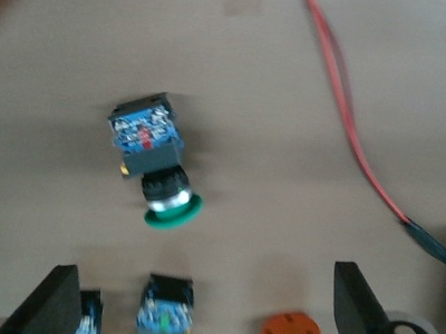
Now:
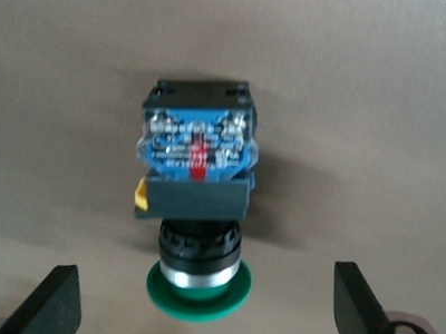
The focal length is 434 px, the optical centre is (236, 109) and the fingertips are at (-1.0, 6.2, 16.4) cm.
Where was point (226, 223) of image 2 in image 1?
[172, 168]
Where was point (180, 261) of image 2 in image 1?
[154, 196]
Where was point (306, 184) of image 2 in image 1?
[220, 139]
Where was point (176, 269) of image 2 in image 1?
[153, 201]
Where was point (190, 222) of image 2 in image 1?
[153, 173]
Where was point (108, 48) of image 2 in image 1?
[85, 96]
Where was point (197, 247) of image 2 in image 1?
[161, 186]
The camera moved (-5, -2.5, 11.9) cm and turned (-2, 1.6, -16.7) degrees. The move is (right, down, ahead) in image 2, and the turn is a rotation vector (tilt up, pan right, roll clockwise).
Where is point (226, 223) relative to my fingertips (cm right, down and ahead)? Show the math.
Same point in image 1: (172, 168)
Lens distortion: small
Without the rotation = (172, 168) rotated by (2, -1.6, 16.7) degrees = (148, 130)
Parallax in y = 130 − 223 = -93 px
Pixels from centre = 130 − 109 = 21 px
Depth = (focal length × move down − pixels from centre × move ahead) / parallax = (434 × (-2.5) − 21 × 11.9) / (-93) = (-1085 − 249.9) / (-93) = -1334.9 / (-93) = 14.4 cm
Right of the camera = (x − centre x) × depth / focal length = (226 − 236) × 14.4 / 434 = -0.3 cm
Down from the camera = (y − centre y) × depth / focal length = (223 − 109) × 14.4 / 434 = 3.8 cm
From the fingertips = (right, down, depth) − fingertips = (-0.3, 3.8, 14.4) − (-1.0, 6.2, 16.4) = (0.7, -2.4, -2.0) cm
Between the fingers? no
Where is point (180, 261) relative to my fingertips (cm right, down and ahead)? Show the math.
Same point in image 1: (154, 196)
Lens distortion: small
Without the rotation = (154, 196) rotated by (2, -1.6, 16.7) degrees = (123, 152)
Parallax in y = 152 − 261 = -109 px
Pixels from centre = 152 − 109 = 43 px
Depth = (focal length × move down − pixels from centre × move ahead) / parallax = (434 × (-2.5) − 43 × 11.9) / (-109) = (-1085 − 511.7) / (-109) = -1596.7 / (-109) = 14.6 cm
Right of the camera = (x − centre x) × depth / focal length = (180 − 236) × 14.6 / 434 = -1.9 cm
Down from the camera = (y − centre y) × depth / focal length = (261 − 109) × 14.6 / 434 = 5.1 cm
From the fingertips = (right, down, depth) − fingertips = (-1.9, 5.1, 14.6) − (-1.0, 6.2, 16.4) = (-0.9, -1.1, -1.8) cm
Between the fingers? maybe
